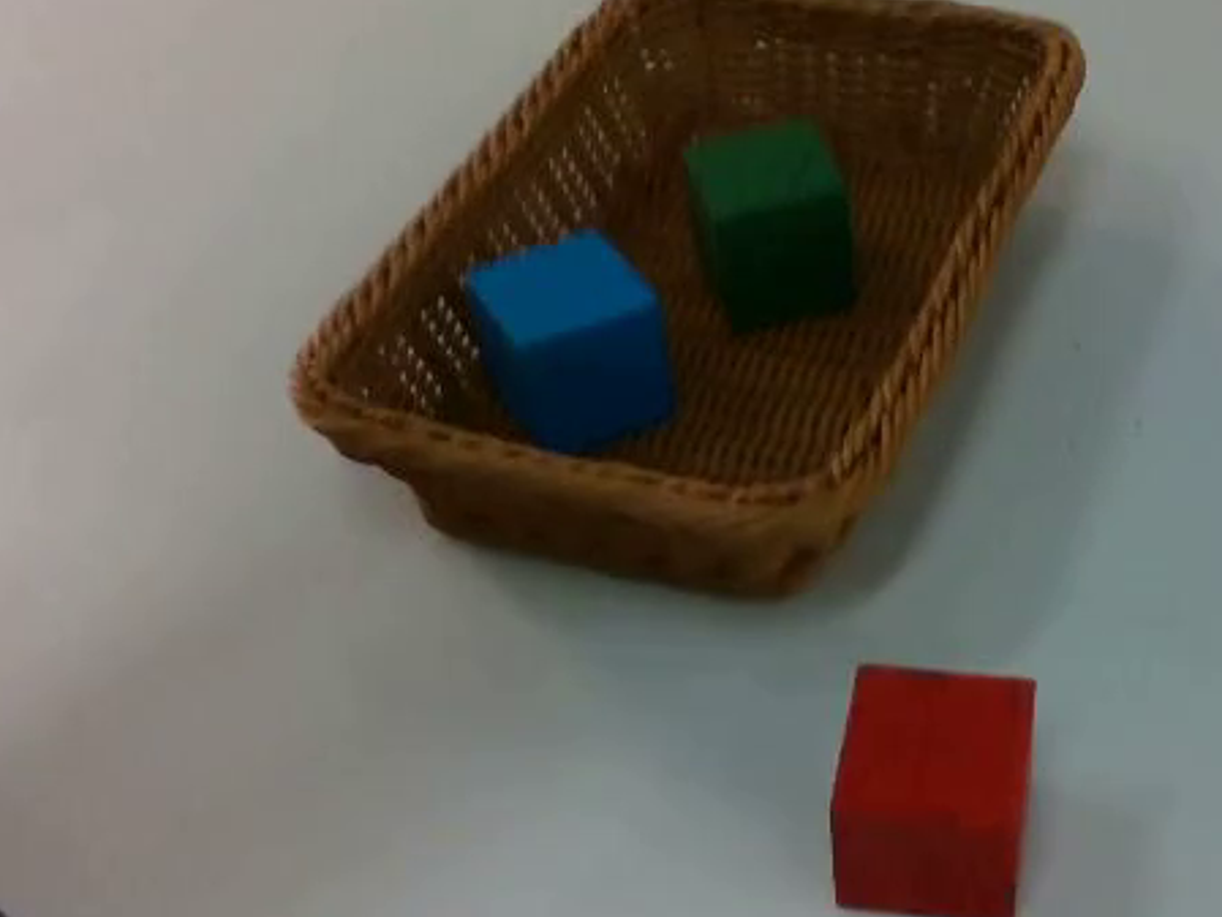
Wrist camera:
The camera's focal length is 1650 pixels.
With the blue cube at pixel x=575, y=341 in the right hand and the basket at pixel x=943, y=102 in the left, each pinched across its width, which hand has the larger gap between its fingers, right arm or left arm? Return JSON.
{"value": "left arm"}
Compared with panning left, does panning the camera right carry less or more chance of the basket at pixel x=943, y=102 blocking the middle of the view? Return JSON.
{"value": "more"}
